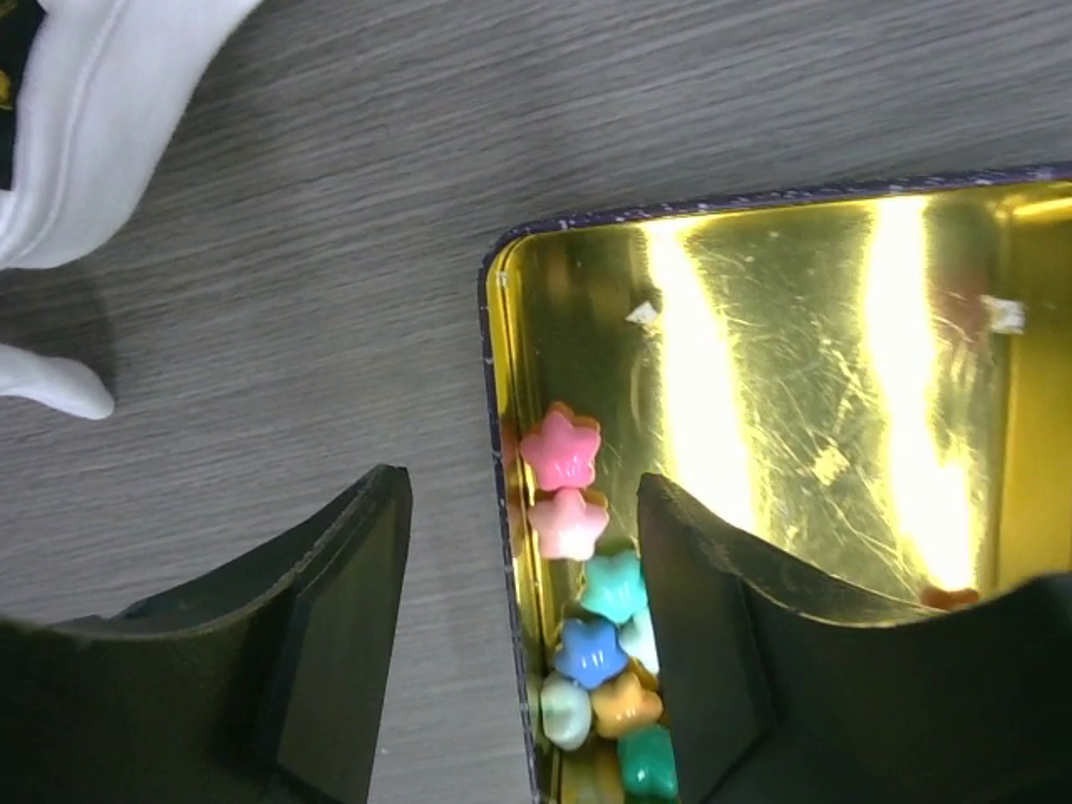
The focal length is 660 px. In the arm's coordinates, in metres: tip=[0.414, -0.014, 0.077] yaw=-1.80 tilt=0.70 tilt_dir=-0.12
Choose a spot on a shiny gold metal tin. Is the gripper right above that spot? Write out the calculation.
Shiny gold metal tin: pixel (813, 355)
Spot straight below the gripper: (538, 439)
Gap right in the picture ≈ 0.081 m
Gap up in the picture ≈ 0.025 m
Picture right, in the arm's axes = (cos(yaw), sin(yaw)) = (cos(-1.80), sin(-1.80)) = (-0.227, -0.974)
Picture up, in the arm's axes = (-sin(yaw), cos(yaw)) = (0.974, -0.227)
Move = gap right * picture right + gap up * picture up = 0.081 * (-0.227, -0.974) + 0.025 * (0.974, -0.227) = (0.006, -0.085) m
Target = tip + move = (0.414, -0.014) + (0.006, -0.085) = (0.420, -0.099) m
Distance to move = sqrt(0.006^2 + (-0.085)^2) = 0.085 m
Lined up (within 0.02 m)? 0.085 >= 0.02, so no
